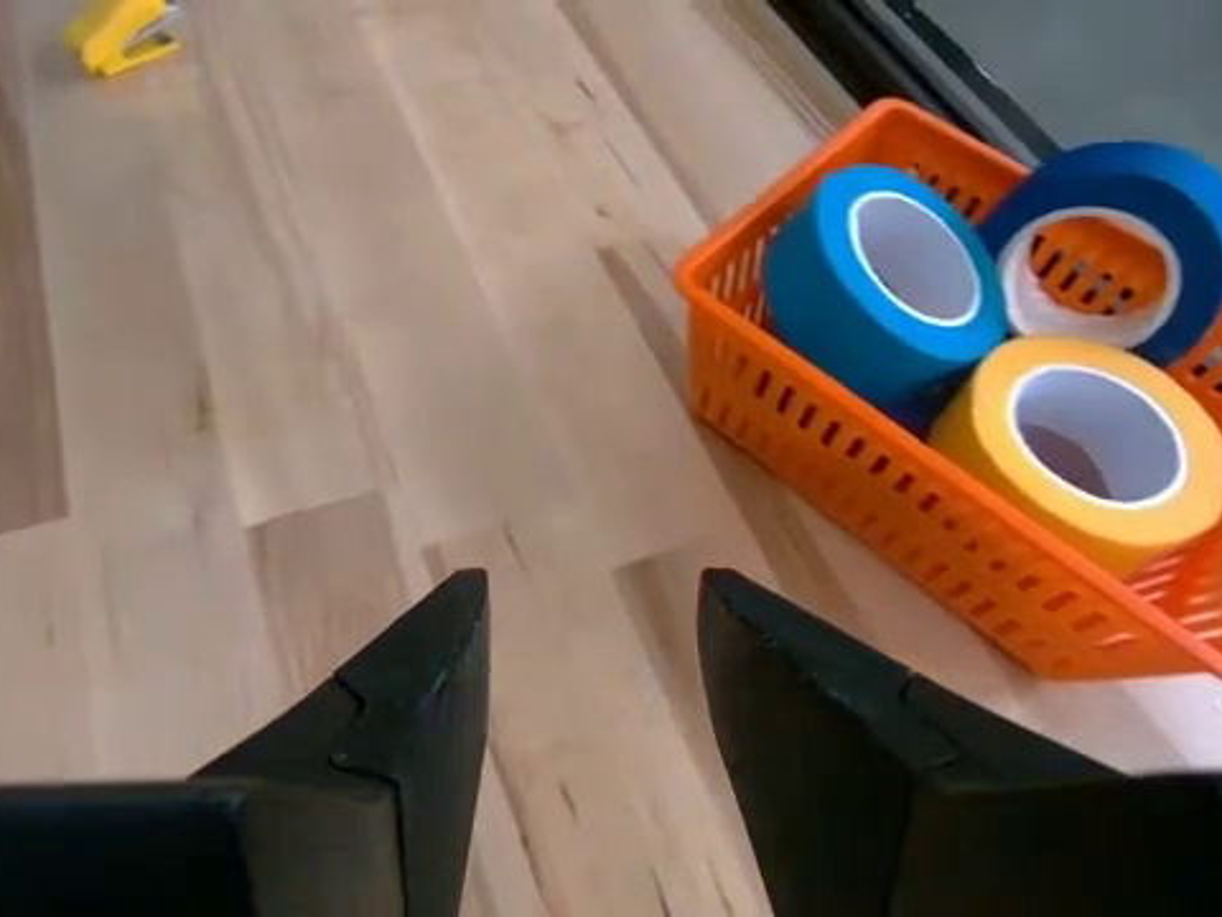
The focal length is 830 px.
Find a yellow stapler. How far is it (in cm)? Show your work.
Pixel: (131, 39)
Endpoints: (64, 38), (174, 38)
Size in pixels = 174 - 64 = 110 px
Physical size ≈ 4.2 cm
Depth = focal length * physical size / size in pixels = 830 * 4.2 / 110 = 31.7 cm
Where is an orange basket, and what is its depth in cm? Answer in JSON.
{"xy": [1210, 610], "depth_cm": 18.9}
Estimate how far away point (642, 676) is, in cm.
21.3
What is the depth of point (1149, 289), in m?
0.219
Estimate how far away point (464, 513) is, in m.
0.233
